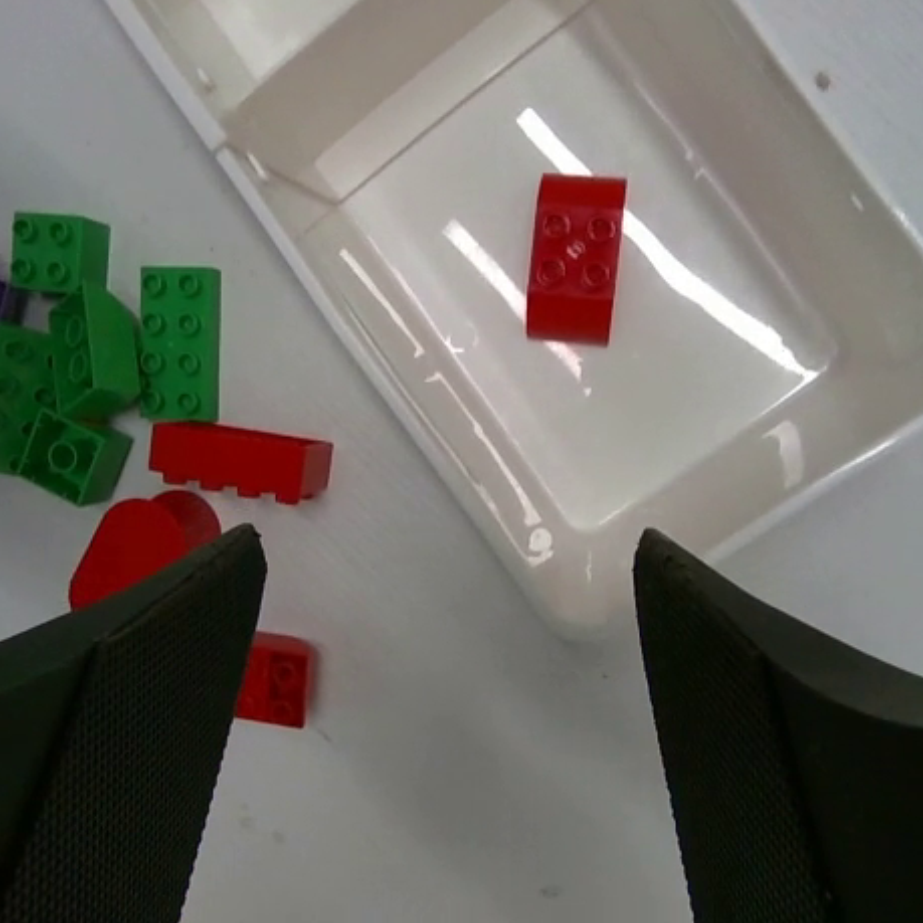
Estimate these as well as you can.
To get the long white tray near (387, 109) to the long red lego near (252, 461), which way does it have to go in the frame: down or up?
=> down
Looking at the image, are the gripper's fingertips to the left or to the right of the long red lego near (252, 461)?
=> right
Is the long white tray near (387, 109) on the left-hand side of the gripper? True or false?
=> true
